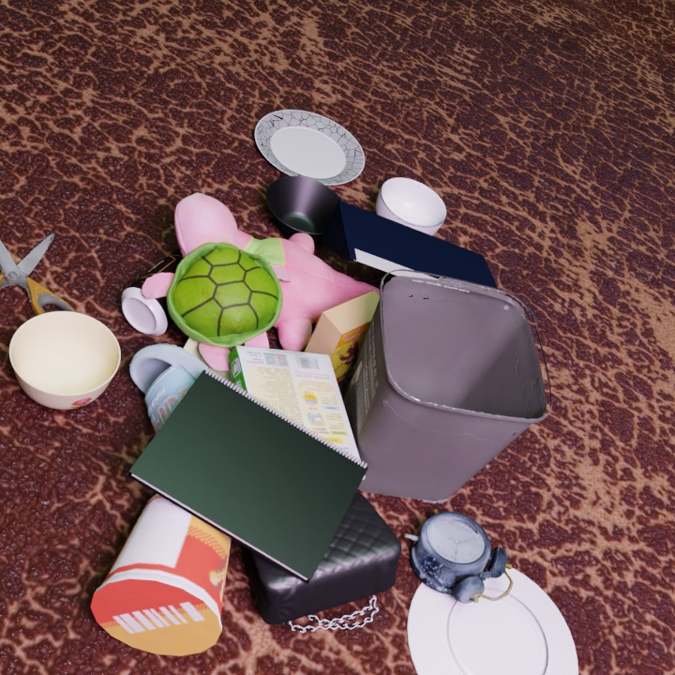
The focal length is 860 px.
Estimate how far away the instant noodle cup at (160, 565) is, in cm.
85.8
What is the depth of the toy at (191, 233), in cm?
105.2
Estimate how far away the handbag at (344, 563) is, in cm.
93.3
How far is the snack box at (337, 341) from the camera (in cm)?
110.7
